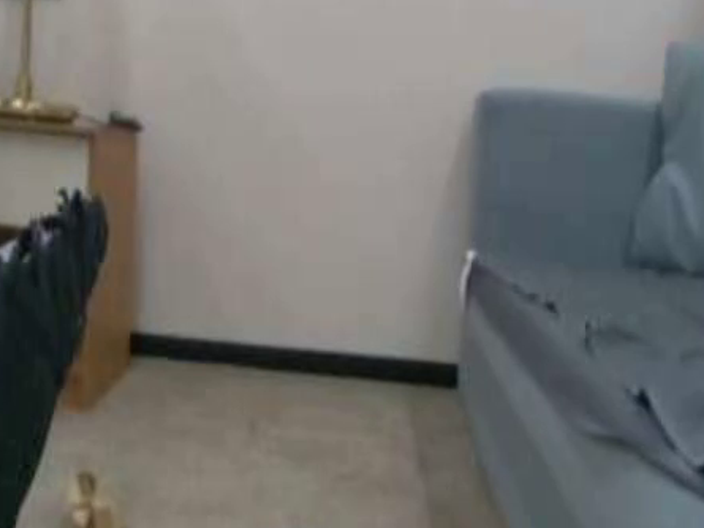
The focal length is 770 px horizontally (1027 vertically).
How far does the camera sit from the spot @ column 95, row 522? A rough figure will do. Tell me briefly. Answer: About 106 cm from the camera.
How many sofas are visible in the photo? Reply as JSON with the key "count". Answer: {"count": 1}
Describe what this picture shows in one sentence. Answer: A corner of a room with a pale wall, a blue-grey sofa with grey fabric lying on it, a wooden piece of furniture holding a brass-coloured stand, and a dark ragged-edged object at the left.
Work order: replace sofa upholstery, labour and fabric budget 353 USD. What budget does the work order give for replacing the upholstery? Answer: The work order gives a budget of 353 USD.
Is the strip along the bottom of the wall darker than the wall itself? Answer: Yes, it is darker.
